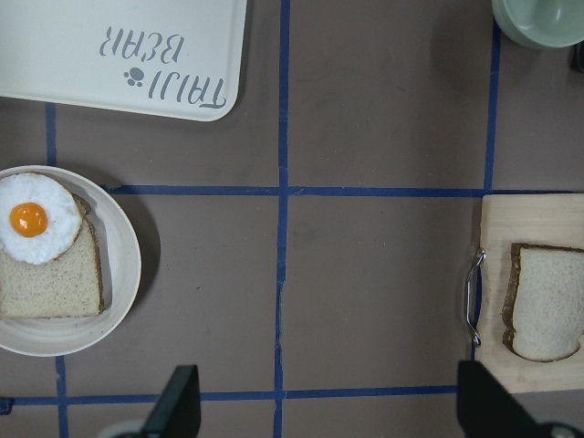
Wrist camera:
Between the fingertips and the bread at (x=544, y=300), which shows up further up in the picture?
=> The bread at (x=544, y=300).
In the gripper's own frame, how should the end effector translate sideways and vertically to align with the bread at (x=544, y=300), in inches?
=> Right: 10.7 inches, then down: 2.8 inches.
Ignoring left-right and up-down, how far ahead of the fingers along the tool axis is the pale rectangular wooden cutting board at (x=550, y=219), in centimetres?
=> About 33.0 centimetres.
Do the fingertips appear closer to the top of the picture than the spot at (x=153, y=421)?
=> Yes.
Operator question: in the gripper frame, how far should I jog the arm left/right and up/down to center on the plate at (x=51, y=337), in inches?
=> Left: 10.8 inches, then down: 4.0 inches.
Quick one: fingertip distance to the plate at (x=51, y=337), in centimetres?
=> About 40.8 centimetres.
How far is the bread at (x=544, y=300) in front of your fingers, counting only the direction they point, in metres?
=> About 0.317 metres.
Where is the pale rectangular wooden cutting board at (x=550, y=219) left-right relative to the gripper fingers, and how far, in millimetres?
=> Right: 281 millimetres.
